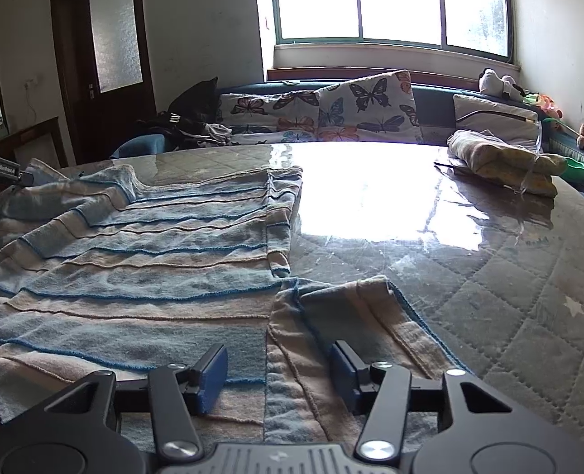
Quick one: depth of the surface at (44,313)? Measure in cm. 20.6 cm
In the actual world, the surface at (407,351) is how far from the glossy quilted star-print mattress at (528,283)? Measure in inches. 5.3 in
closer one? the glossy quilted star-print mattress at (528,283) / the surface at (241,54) The glossy quilted star-print mattress at (528,283)
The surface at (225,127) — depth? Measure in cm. 173.3 cm
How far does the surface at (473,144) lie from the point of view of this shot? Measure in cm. 41.1 cm
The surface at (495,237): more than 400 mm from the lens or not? No
